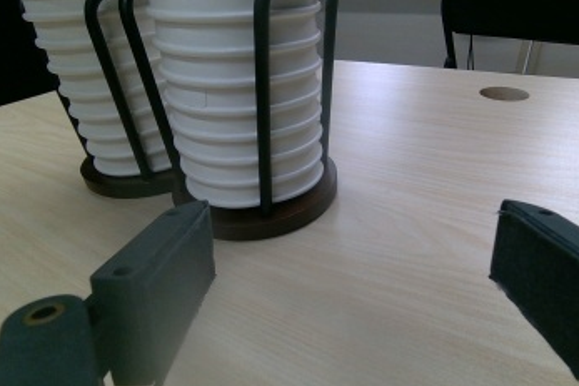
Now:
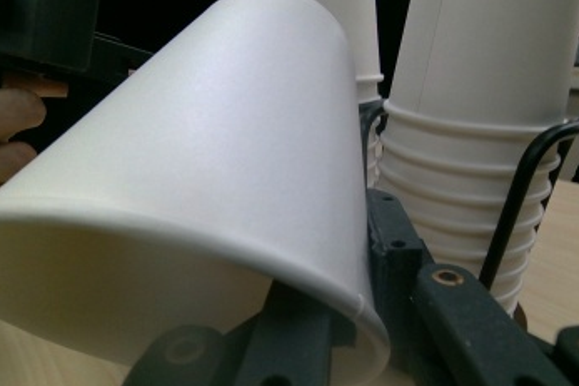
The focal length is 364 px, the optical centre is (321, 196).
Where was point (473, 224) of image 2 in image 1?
[234, 80]
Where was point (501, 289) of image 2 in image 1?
[290, 142]
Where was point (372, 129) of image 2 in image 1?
[137, 2]
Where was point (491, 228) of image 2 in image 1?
[251, 81]
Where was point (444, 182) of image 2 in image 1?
[194, 39]
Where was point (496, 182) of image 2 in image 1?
[241, 31]
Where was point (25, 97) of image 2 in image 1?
out of view
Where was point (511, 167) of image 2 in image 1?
[250, 12]
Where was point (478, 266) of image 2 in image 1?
[254, 123]
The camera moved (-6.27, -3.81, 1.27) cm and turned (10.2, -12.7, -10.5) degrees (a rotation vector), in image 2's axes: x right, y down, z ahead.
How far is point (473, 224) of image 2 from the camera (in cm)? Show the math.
Match in image 1: (234, 80)
Lens distortion: small
Without the rotation = (234, 80) rotated by (-10.2, 12.7, 10.5) degrees = (333, 144)
Disparity in x = 333 - 473 = -140 px
Pixels from centre = 333 - 321 = 12 px
Depth = (focal length · move right - pixels from centre · move ahead) / disparity = (364 · (-6.27) - 12 · 1.27) / (-140) = (-2282.28 - 15.24) / (-140) = -2297.52 / (-140) = 16.4 cm
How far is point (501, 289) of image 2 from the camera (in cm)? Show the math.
Match in image 1: (290, 142)
Lens distortion: small
Without the rotation = (290, 142) rotated by (-10.2, 12.7, 10.5) degrees = (375, 210)
Disparity in x = 375 - 501 = -126 px
Pixels from centre = 375 - 321 = 54 px
Depth = (focal length · move right - pixels from centre · move ahead) / disparity = (364 · (-6.27) - 54 · 1.27) / (-126) = (-2282.28 - 68.58) / (-126) = -2350.86 / (-126) = 18.7 cm
